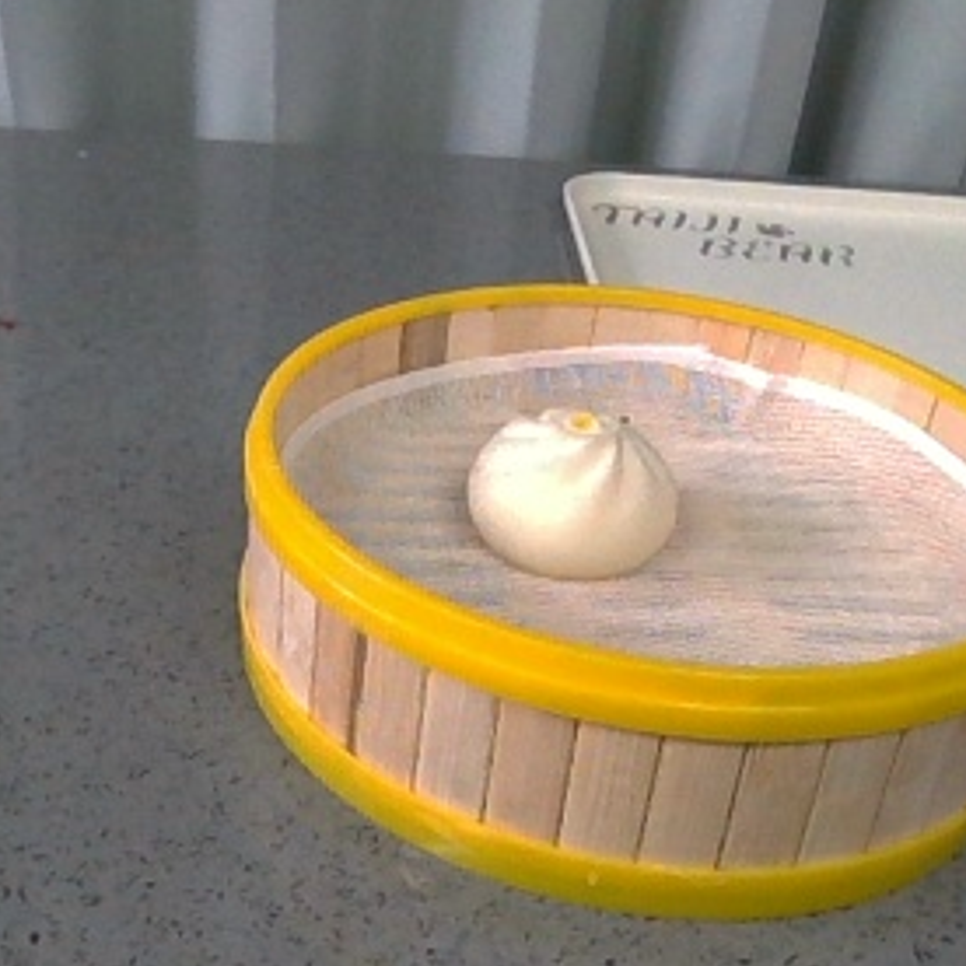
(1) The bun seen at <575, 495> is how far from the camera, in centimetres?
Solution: 36.8 centimetres.
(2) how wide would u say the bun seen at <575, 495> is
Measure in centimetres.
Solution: 5.7 centimetres.
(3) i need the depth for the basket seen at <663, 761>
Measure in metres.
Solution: 0.294 metres.
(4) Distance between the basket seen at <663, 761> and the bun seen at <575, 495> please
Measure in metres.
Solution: 0.096 metres.
